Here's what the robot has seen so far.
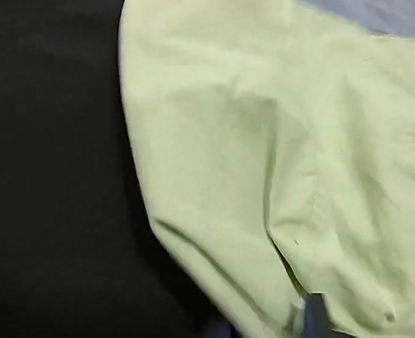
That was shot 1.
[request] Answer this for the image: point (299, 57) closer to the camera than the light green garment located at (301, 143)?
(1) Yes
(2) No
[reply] (2) No
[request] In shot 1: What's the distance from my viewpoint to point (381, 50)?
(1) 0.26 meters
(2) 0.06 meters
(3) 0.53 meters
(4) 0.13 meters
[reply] (1) 0.26 meters
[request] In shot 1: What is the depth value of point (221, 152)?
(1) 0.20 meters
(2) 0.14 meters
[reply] (2) 0.14 meters
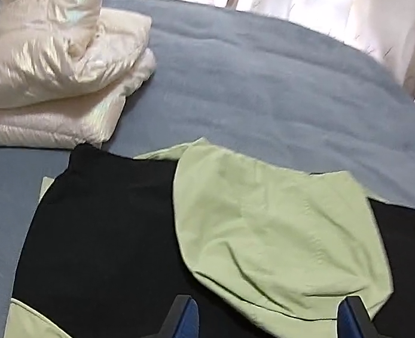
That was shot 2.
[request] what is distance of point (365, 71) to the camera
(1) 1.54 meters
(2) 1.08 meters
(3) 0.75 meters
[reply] (2) 1.08 meters
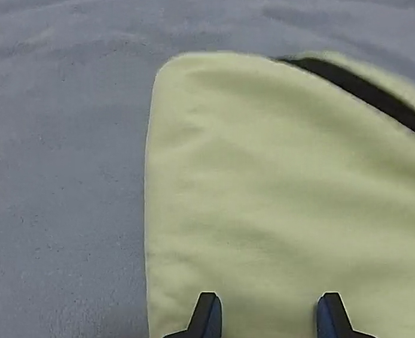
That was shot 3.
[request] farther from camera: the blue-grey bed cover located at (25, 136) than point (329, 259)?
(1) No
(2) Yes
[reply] (2) Yes
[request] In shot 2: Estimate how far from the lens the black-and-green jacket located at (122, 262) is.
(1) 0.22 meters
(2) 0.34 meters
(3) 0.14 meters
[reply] (2) 0.34 meters
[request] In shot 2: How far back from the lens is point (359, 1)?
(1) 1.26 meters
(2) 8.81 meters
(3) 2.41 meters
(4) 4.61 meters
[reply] (1) 1.26 meters
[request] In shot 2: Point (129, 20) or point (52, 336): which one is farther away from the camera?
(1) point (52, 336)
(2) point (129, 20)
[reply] (2) point (129, 20)
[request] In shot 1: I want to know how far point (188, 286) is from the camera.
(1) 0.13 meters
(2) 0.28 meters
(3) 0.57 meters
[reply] (1) 0.13 meters
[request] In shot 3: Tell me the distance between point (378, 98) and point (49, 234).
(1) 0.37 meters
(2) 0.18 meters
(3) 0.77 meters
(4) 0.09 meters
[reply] (2) 0.18 meters
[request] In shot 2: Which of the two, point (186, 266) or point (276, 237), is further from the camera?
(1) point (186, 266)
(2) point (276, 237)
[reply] (2) point (276, 237)
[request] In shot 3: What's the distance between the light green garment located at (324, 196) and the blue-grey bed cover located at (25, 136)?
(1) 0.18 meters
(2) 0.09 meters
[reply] (1) 0.18 meters
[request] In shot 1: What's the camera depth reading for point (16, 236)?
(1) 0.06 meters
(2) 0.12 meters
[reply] (2) 0.12 meters
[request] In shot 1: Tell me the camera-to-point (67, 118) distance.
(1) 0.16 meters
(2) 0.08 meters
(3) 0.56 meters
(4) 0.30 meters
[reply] (1) 0.16 meters
